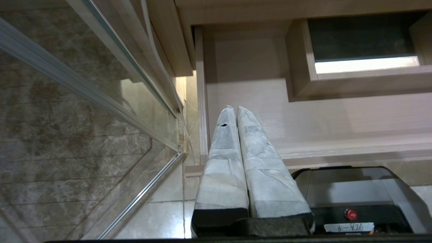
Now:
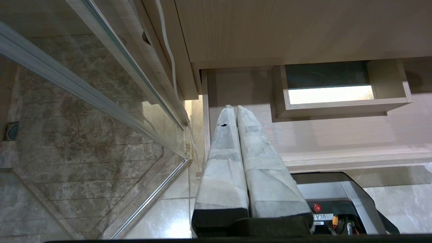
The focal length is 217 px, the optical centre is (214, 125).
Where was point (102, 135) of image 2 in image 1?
[78, 125]
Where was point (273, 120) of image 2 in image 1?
[290, 100]
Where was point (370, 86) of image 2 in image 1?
[415, 56]
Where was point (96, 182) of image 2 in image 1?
[69, 181]
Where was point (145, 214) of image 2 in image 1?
[129, 221]
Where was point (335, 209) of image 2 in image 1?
[375, 216]
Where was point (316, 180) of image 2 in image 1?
[347, 177]
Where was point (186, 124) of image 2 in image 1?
[179, 110]
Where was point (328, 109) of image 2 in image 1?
[364, 81]
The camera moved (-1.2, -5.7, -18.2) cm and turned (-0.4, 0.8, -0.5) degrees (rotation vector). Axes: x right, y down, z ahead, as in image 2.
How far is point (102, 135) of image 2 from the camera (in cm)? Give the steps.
In image 1: (78, 125)
Lens distortion: small
Without the rotation = (78, 125) rotated by (0.4, -0.8, 0.5) degrees = (74, 122)
Shift in x = 74 − 102 = -28 px
Pixels from centre = 74 − 214 = -140 px
Depth = (focal length × move right − pixels from centre × move ahead) / shift = (217 × (-1.2) − (-140) × (-18.2)) / (-28) = (-260.4 − 2548) / (-28) = -2808.4 / (-28) = 100.3 cm
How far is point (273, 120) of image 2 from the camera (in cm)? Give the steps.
In image 1: (290, 100)
Lens distortion: small
Without the rotation = (290, 100) rotated by (0.4, -0.8, 0.5) degrees = (287, 99)
Shift in y = 99 − 120 = -21 px
Pixels from centre = 99 − 125 = -26 px
Depth = (focal length × move down − pixels from centre × move ahead) / shift = (217 × (-5.7) − (-26) × (-18.2)) / (-21) = (-1236.9 − 473.2) / (-21) = -1710.1 / (-21) = 81.4 cm
